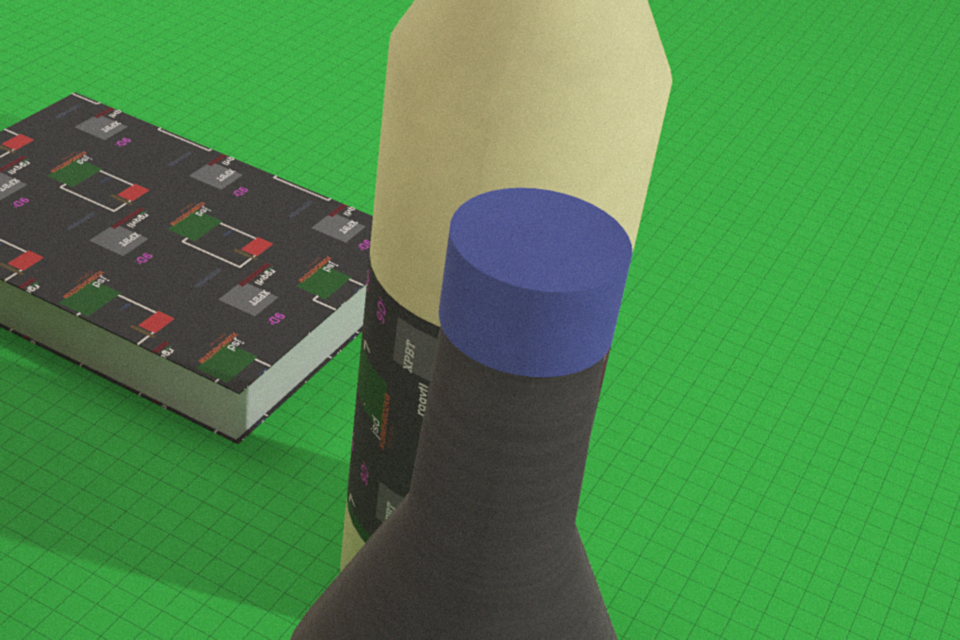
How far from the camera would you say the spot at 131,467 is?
23.5 inches
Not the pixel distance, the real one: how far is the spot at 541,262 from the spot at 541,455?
1.4 inches
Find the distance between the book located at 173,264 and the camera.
26.2 inches
